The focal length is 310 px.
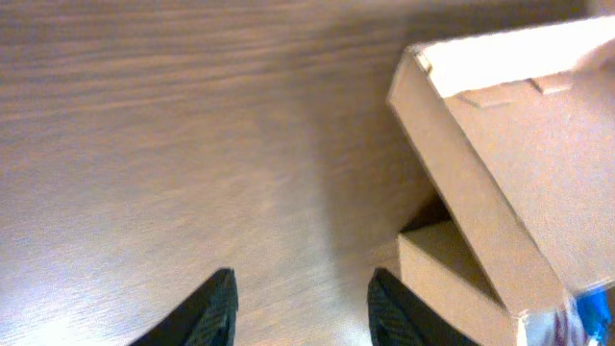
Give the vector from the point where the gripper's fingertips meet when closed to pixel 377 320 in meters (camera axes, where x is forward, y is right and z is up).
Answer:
(-0.010, 0.020, -0.007)

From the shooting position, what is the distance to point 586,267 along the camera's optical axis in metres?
0.156

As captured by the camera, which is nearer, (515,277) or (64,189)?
(515,277)

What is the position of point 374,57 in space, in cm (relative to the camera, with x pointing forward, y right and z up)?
(20.1, 4.2, 7.5)

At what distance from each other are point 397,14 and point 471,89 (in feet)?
0.233

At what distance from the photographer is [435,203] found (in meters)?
0.239

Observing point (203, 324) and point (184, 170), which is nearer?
point (203, 324)

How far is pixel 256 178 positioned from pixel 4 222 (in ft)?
0.445

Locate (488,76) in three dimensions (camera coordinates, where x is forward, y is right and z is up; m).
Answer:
(0.205, 0.119, 0.064)

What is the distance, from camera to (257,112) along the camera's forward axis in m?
0.189

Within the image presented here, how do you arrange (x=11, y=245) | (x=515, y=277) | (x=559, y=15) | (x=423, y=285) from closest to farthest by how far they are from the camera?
1. (x=515, y=277)
2. (x=11, y=245)
3. (x=423, y=285)
4. (x=559, y=15)

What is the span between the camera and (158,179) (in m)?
0.182

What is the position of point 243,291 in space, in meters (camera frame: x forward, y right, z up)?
(0.212, -0.045, -0.080)

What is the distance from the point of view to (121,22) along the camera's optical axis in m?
0.160

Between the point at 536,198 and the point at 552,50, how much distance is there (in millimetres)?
105

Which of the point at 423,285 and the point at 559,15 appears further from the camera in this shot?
the point at 559,15

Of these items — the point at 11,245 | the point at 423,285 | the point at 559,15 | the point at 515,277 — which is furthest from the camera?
the point at 559,15

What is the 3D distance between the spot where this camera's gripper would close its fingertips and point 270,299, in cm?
13.7

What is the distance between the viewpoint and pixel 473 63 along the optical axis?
0.191m

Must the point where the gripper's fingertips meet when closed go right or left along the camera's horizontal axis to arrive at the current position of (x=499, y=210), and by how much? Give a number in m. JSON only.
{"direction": "right", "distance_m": 0.082}

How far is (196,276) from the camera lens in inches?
7.89

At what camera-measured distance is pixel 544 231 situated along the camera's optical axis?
6.49 inches

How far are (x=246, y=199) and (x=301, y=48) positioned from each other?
0.324ft

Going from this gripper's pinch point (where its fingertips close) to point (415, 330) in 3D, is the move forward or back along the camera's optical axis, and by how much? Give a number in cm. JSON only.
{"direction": "back", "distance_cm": 3.6}

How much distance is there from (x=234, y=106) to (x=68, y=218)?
4.43 inches

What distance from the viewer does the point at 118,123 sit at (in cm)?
17.0

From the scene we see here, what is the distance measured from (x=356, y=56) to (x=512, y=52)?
97 millimetres
